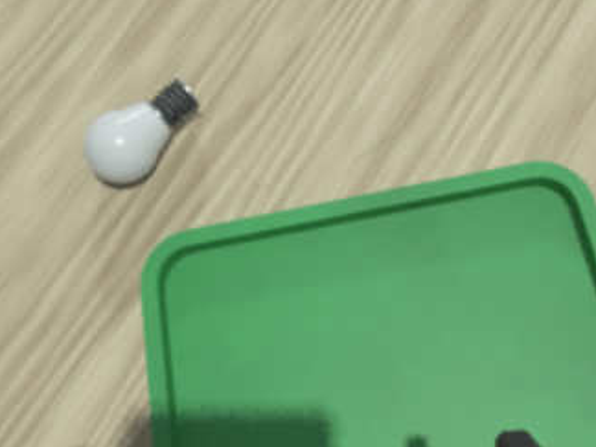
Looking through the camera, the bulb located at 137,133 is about 0.283 m away.
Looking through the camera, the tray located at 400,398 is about 0.263 m away.
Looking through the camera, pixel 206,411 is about 0.270 m away.
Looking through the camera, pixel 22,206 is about 0.307 m away.
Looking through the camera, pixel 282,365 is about 0.272 m away.
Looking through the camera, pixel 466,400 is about 0.260 m away.
